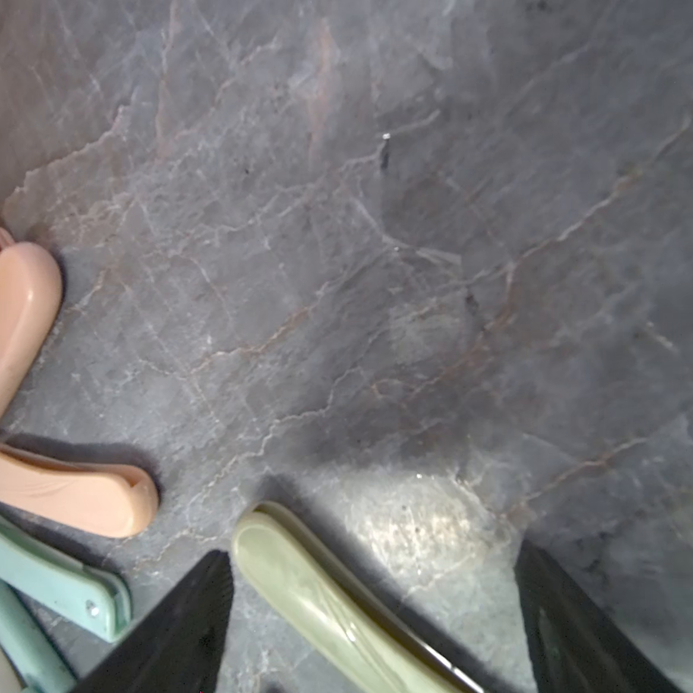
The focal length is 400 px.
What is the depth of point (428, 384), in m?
0.09
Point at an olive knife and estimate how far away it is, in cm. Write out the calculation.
Position in the image: (329, 617)
Edges: (334, 666), (386, 607)
Span in the image = sqrt((386 - 334)^2 + (666 - 607)^2) = 79 px
Physical span: about 2.2 cm
Distance from the camera = focal length * physical span / span in the image = 400 * 2.2 / 79 = 11.1 cm
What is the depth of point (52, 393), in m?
0.15
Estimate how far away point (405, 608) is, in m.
0.11
